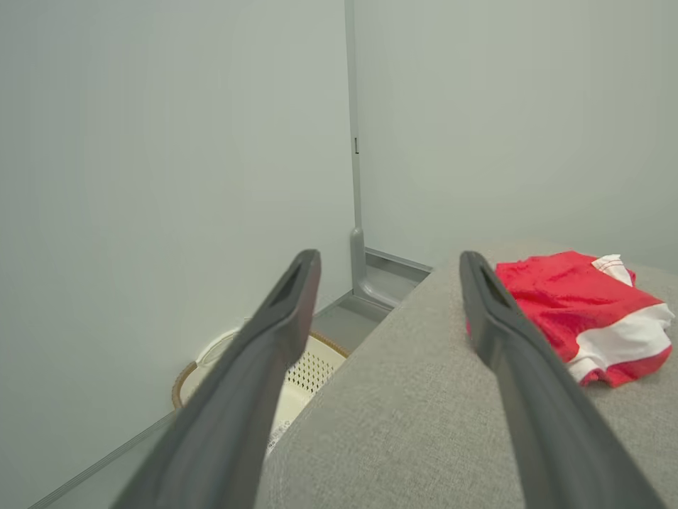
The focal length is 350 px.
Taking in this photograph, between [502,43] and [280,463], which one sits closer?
[280,463]

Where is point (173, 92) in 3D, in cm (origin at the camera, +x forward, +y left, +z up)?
(48.4, 22.3, 22.0)

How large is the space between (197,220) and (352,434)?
16.42 inches

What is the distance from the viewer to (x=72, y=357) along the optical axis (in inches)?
19.64

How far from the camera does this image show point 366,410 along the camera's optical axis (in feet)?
0.942

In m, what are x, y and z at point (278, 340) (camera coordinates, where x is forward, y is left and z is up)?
(0.079, 0.013, -0.019)

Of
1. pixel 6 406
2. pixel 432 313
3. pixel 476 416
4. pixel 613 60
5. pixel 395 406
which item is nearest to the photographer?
pixel 476 416

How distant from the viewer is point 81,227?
46.1 centimetres

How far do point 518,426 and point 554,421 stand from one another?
10 millimetres

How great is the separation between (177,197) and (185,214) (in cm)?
2.9

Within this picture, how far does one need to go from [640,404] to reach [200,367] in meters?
0.624

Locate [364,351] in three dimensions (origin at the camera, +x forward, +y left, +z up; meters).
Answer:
(0.358, -0.027, -0.100)

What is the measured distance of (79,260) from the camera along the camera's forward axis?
1.543ft

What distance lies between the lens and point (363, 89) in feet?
2.994

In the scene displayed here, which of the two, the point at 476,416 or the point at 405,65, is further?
the point at 405,65

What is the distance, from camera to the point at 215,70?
0.513 metres

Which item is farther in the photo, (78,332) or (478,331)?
(78,332)

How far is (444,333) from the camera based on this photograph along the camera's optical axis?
1.149 feet

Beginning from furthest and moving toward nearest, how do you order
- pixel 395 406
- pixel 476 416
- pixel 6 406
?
pixel 6 406 > pixel 395 406 > pixel 476 416

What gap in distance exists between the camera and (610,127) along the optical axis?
60.1 cm

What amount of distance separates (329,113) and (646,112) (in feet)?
1.964

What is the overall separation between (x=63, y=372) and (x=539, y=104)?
930 mm

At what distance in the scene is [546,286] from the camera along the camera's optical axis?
1.016 feet
